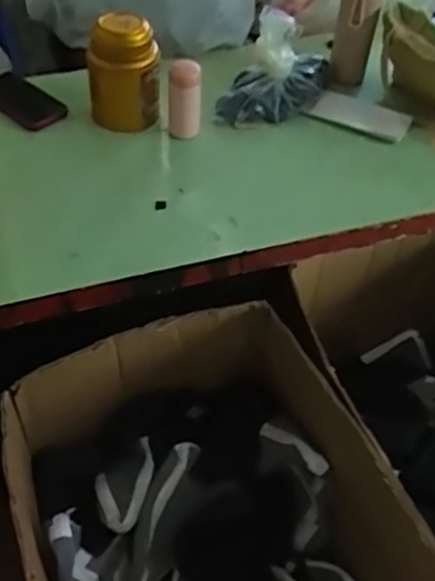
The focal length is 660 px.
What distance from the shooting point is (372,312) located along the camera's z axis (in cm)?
137.3

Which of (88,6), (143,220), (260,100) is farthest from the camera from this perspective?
(88,6)

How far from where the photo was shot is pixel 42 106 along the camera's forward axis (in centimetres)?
112.0

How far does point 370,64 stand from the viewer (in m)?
1.179

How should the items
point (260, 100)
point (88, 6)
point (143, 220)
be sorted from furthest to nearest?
point (88, 6), point (260, 100), point (143, 220)

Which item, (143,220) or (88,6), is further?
(88,6)

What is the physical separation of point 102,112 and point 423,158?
530 millimetres

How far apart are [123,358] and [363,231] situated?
0.420 meters

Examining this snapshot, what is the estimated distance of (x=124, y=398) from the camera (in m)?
1.143

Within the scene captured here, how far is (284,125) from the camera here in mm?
1112

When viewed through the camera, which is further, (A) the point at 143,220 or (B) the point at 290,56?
(B) the point at 290,56

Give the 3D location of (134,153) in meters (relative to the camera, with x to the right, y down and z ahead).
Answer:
(-0.133, -0.219, 1.054)

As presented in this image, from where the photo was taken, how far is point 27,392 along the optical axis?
3.250 ft

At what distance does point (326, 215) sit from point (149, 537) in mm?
590

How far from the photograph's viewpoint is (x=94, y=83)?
1051 mm

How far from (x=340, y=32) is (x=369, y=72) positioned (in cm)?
9.5

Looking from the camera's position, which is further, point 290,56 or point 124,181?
point 290,56

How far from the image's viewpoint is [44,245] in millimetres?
924

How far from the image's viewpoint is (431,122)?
3.706 feet

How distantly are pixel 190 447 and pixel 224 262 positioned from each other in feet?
1.255

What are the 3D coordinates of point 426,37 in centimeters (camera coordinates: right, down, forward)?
(33.6, -40.6, 107.3)

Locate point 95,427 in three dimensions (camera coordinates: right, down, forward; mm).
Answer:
(-212, 238, 1143)

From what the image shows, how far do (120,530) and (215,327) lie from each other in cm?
36.2
